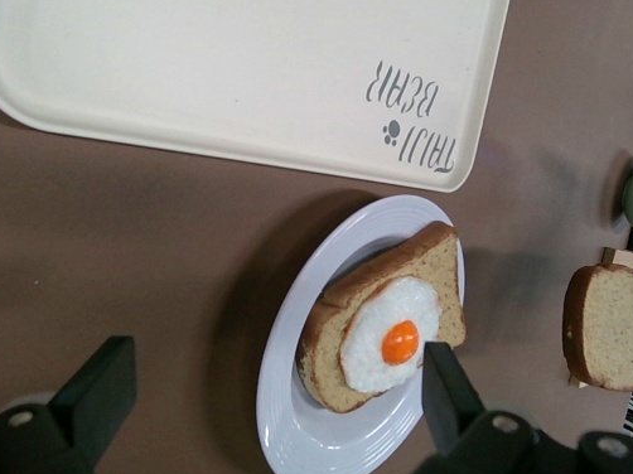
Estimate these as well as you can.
Prompt: Which lateral side of the fingertips, as seen in the photo, is the egg slice on?
Response: right

Prompt: Would a 6.2 centimeters forward shift leave the gripper's fingertips short of the plate near <310, 441>?
Response: yes

Prompt: What 3D move in camera directions (left/right, up/down, forward/back) takes the plate near <310, 441> to the position of the egg slice near <397, 319>? (in centimetres)
Response: right by 6.1 centimeters, up by 7.9 centimeters and forward by 1.3 centimeters

